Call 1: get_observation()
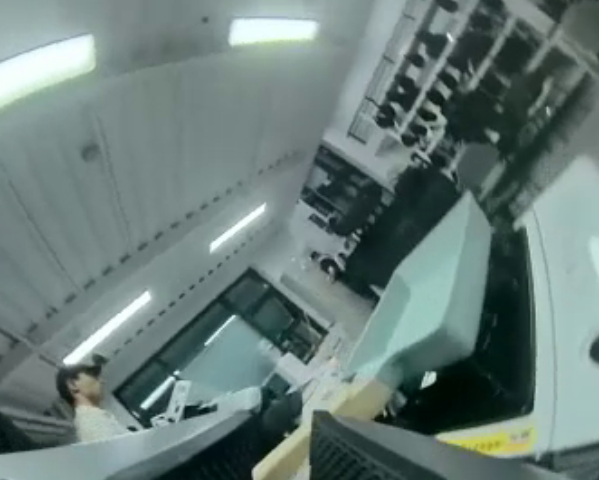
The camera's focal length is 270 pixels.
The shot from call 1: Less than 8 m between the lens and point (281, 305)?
Yes.
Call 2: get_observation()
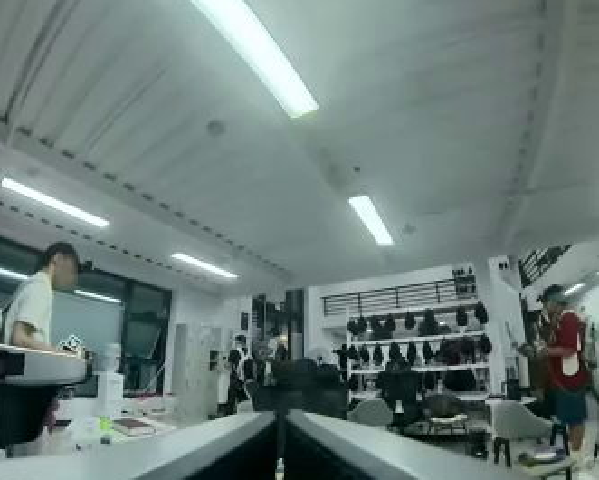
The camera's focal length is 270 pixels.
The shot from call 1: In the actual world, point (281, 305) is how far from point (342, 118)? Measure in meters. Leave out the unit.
5.37
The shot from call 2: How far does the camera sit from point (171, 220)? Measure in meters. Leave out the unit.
3.15
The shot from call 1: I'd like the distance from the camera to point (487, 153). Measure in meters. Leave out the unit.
1.94
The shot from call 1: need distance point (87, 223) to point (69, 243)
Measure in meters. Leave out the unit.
0.23
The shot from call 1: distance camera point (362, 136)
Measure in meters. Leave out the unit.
7.37
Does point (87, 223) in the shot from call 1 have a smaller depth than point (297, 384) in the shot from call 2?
No.
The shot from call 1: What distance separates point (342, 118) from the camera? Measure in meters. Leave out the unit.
7.34
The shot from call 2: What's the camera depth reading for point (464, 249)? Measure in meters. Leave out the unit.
3.89
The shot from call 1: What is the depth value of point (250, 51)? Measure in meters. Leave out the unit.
2.17
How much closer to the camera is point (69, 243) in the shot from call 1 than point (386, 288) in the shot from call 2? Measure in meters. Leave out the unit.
4.84
